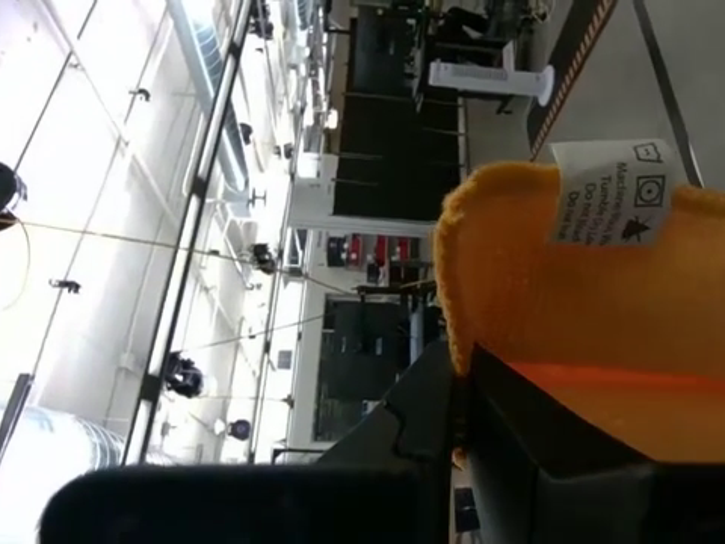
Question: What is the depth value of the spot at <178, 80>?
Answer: About 397.6 cm

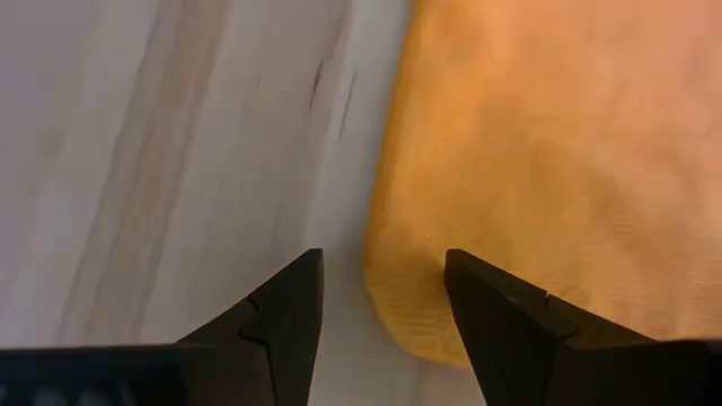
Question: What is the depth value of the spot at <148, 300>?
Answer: About 11.4 cm

